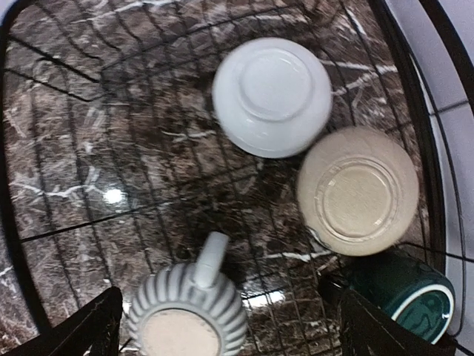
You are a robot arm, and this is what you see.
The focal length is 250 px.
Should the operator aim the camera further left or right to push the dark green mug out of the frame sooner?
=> left
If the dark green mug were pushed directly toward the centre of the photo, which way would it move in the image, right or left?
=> left
